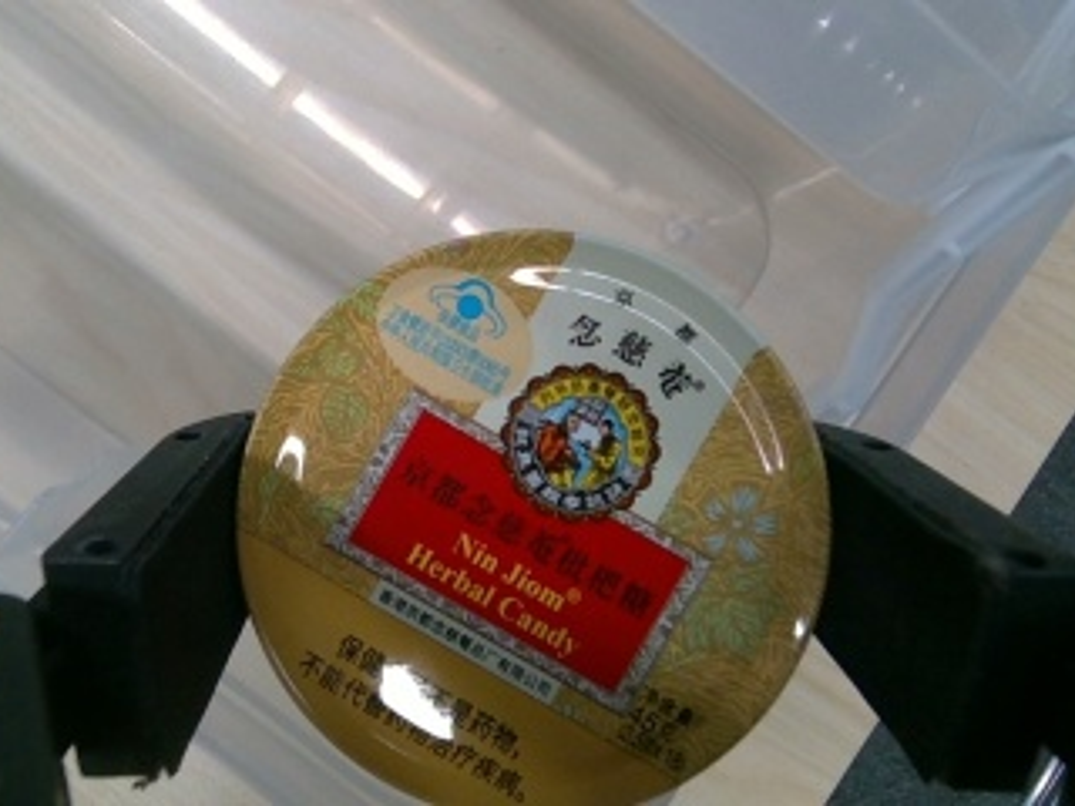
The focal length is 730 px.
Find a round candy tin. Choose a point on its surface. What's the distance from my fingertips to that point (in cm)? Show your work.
Where the fingertips would meet: pixel (503, 445), depth: about 11.2 cm
Round candy tin: pixel (532, 488), depth: about 7.3 cm
Ahead = object depth - fingertip depth = 7.3 - 11.2 = -3.9 cm
Right of the fingertips: about 0.0 cm
Down from the fingertips: about 0.2 cm
Distance = sqrt(ahead^2 + right^2 + down^2) = sqrt((-3.9)^2 + 0.0^2 + 0.2^2) = 3.9 cm
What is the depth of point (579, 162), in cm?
21.9
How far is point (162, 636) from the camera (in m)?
0.066
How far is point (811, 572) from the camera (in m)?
0.073
